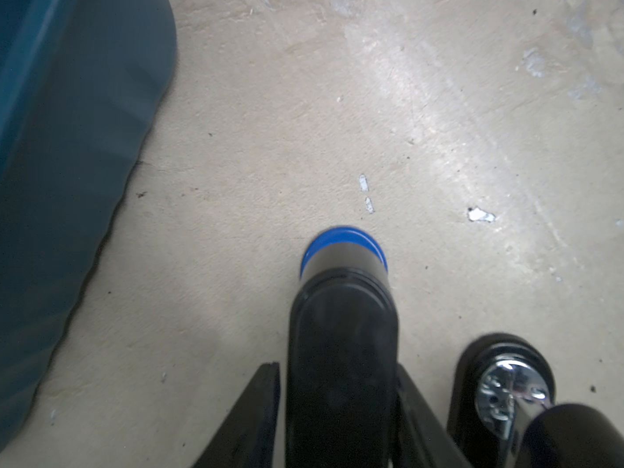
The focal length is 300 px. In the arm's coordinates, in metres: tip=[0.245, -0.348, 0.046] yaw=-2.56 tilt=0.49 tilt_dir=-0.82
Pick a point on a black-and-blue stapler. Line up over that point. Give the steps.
Black-and-blue stapler: pixel (343, 316)
Spot straight below the gripper: (328, 381)
Error right in the picture ~ 0.005 m
Error up in the picture ~ 0.026 m
Picture right, in the arm's axes = (cos(yaw), sin(yaw)) = (cos(-2.56), sin(-2.56)) = (-0.836, -0.549)
Picture up, in the arm's axes = (-sin(yaw), cos(yaw)) = (0.549, -0.836)
Move = error right * picture right + error up * picture up = 0.005 * (-0.836, -0.549) + 0.026 * (0.549, -0.836) = (0.010, -0.024) m
New position = tip + move = (0.245, -0.348) + (0.010, -0.024) = (0.255, -0.372) m
Length of the move = sqrt(0.010**2 + (-0.024)**2) = 0.026 m
Lined up before moving (within 0.02 m)? 0.026 >= 0.02, so no
